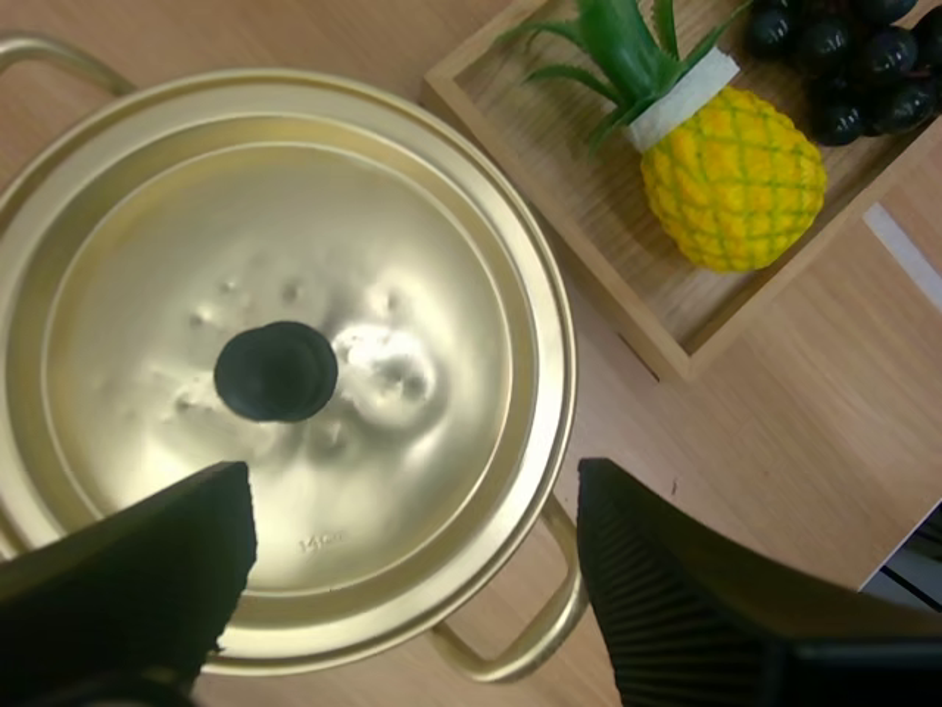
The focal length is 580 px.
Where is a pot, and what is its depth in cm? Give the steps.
Location: (546, 339)
Edges: (288, 71), (288, 673)
Span in the image = 673 − 71 = 602 px
True span ≈ 17.1 cm
Distance = focal length × true span / span in the image = 580 × 17.1 / 602 = 16.5 cm
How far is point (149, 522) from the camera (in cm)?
8.4
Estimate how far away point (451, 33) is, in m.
0.243
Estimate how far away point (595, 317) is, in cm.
25.3
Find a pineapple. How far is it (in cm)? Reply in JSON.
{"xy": [732, 184], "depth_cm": 19.5}
